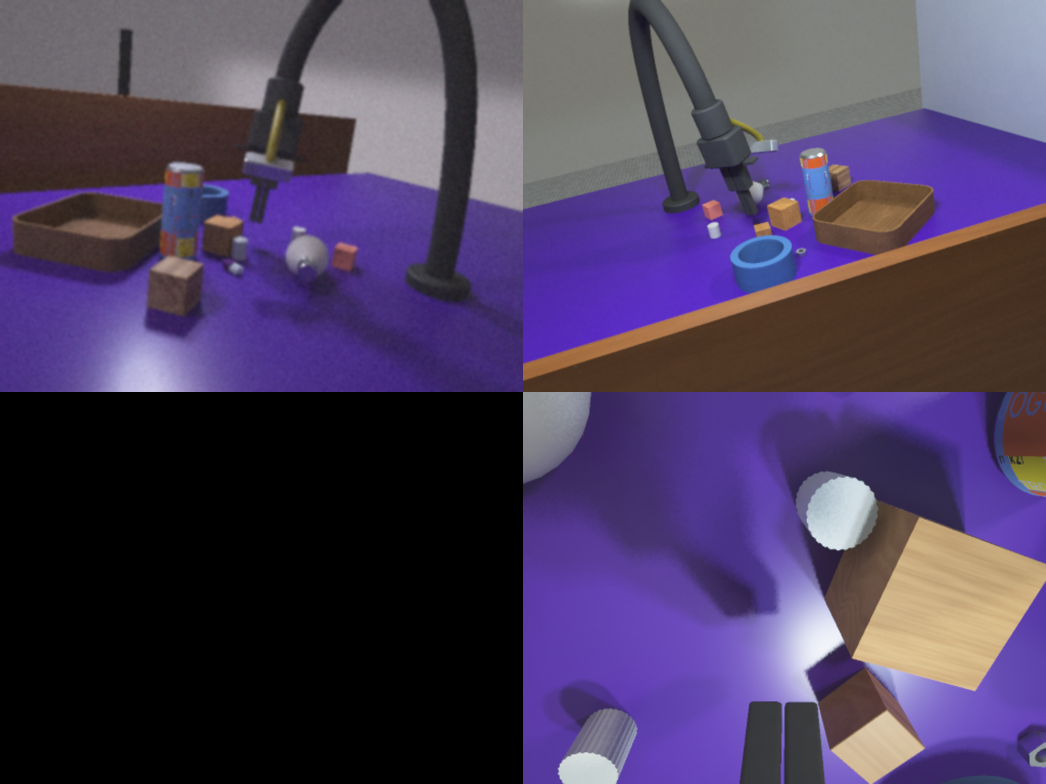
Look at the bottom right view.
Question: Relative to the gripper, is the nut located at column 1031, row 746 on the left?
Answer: No

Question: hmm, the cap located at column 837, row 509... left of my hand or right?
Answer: Right

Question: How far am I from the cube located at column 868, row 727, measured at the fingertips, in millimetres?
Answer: 41 millimetres

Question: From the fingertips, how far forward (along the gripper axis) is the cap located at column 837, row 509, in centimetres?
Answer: 2.1 centimetres

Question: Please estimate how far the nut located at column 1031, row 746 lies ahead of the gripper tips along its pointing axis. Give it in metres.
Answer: 0.035 metres

